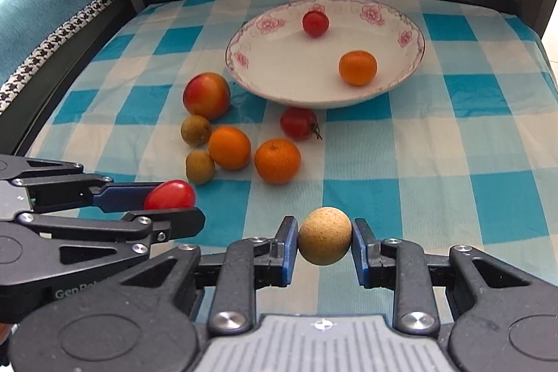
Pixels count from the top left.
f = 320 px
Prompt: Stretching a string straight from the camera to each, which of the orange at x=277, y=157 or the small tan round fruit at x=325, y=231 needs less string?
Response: the small tan round fruit

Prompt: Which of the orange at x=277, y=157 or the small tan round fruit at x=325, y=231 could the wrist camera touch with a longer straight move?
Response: the orange

